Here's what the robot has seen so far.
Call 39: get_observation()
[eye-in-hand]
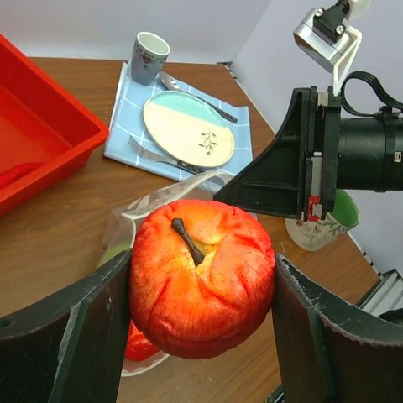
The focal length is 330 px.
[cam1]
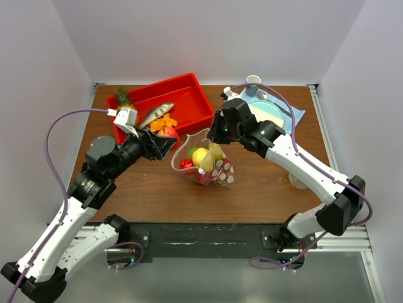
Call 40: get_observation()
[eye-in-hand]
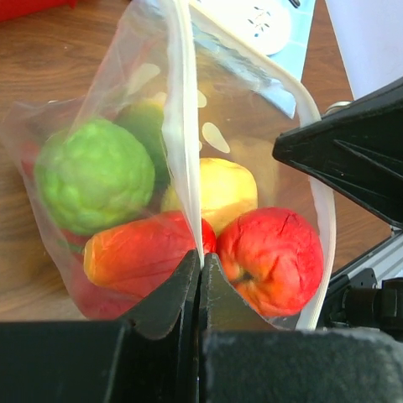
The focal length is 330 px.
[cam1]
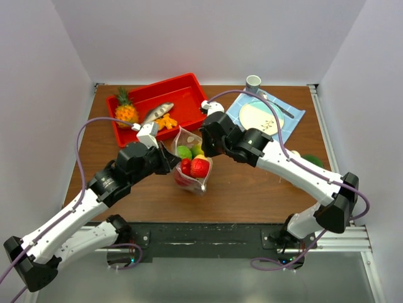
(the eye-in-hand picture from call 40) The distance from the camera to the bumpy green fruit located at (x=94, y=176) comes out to 200 millimeters.
